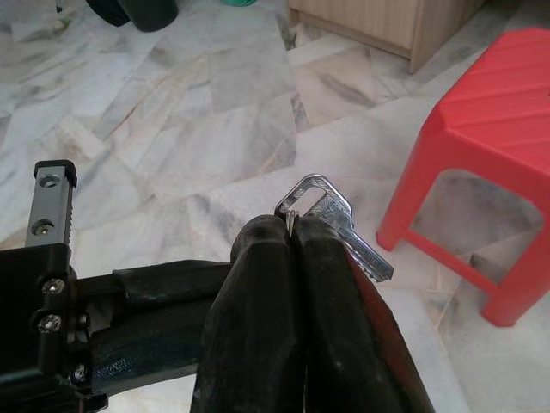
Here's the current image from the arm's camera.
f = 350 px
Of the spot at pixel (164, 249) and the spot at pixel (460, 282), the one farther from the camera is the spot at pixel (164, 249).
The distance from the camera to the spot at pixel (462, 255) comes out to 84.2 cm.
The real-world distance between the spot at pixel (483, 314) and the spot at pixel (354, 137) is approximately 58.5 cm.
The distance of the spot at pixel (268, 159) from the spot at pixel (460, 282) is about 62.9 cm.
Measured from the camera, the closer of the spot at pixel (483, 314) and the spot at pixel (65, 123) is the spot at pixel (483, 314).
